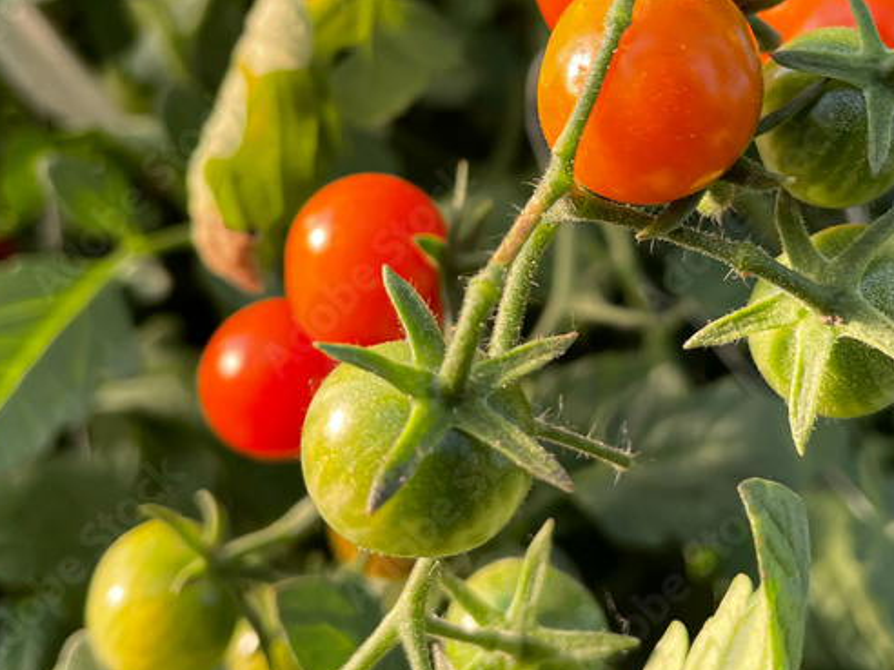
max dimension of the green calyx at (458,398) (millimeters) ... 31
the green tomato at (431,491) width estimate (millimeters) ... 22
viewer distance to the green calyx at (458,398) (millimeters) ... 130
